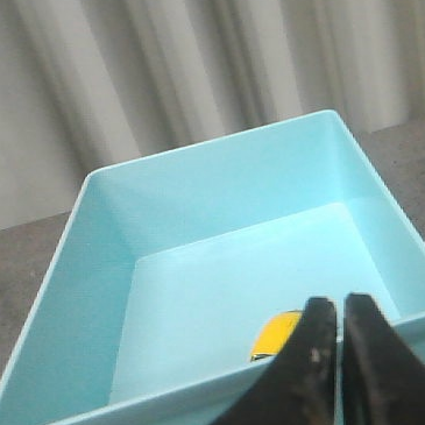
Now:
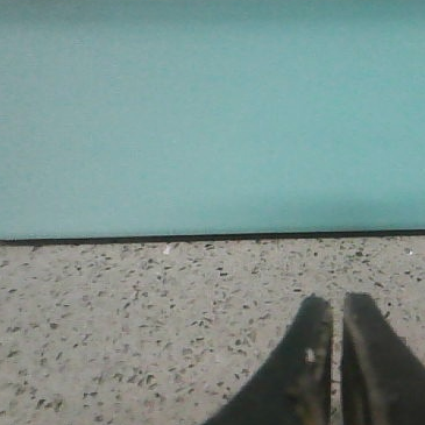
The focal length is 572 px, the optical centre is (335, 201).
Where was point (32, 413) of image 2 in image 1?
out of view
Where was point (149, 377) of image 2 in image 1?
out of view
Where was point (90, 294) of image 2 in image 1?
out of view
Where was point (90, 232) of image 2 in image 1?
out of view
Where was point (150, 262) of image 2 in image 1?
out of view
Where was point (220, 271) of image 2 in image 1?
out of view
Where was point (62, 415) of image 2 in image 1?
out of view
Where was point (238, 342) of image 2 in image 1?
out of view
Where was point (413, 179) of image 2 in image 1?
out of view
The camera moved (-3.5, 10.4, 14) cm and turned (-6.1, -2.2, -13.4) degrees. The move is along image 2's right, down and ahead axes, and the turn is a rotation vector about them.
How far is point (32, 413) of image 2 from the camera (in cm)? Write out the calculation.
Same point in image 1: out of view, so can't triangulate
Depth: about 15.4 cm
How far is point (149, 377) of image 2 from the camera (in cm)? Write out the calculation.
Same point in image 1: out of view, so can't triangulate
Depth: about 16.4 cm
